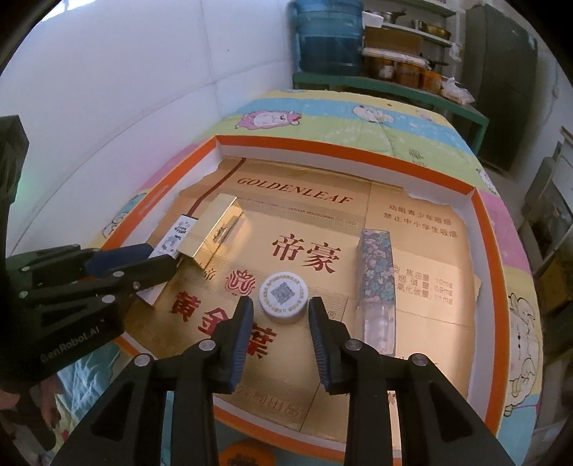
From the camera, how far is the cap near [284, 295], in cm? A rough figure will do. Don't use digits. thirteen centimetres
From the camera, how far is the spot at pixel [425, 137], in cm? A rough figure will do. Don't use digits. twenty-nine centimetres
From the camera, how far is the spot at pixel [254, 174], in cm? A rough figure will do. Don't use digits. twenty-three centimetres
